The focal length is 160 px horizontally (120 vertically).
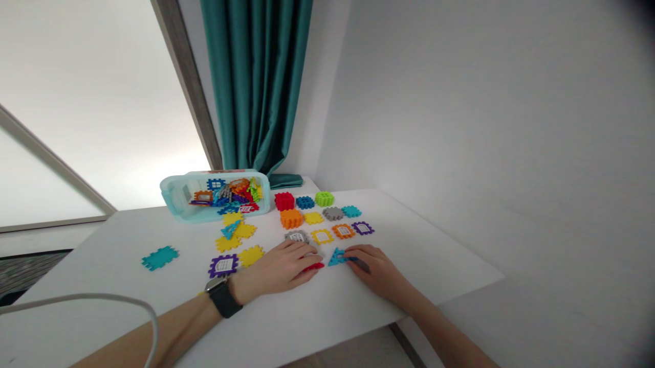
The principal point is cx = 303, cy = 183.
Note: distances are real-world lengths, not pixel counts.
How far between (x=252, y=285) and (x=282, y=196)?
29.9 cm

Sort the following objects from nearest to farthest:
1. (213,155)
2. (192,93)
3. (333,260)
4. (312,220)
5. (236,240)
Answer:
(333,260)
(236,240)
(312,220)
(192,93)
(213,155)

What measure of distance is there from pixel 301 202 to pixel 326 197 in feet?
0.278

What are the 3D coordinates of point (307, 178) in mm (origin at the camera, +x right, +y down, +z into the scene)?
(35, -53, 1274)

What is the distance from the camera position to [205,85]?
28.82 inches

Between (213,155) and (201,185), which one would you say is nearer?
(201,185)

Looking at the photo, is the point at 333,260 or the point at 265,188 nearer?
the point at 333,260

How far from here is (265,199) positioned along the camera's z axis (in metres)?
0.458

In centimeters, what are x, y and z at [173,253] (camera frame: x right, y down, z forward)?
(-28.7, 20.6, 35.6)

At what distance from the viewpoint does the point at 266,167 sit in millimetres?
1066

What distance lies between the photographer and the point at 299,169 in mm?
1286

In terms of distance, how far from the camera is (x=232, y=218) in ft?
1.471

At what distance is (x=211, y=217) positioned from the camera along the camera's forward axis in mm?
445

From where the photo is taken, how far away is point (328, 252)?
386mm

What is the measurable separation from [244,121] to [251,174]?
19.60 inches

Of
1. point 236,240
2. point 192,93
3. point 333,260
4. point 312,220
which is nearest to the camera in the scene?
point 333,260

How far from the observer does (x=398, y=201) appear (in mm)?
571

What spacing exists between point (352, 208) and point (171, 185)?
1.674 ft

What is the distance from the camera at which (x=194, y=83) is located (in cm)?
70.9

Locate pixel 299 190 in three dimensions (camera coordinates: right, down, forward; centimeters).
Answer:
(-2.0, 6.0, 107.8)

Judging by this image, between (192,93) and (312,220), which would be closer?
(312,220)

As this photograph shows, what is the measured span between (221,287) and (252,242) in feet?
0.509

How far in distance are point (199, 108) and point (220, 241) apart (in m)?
0.850
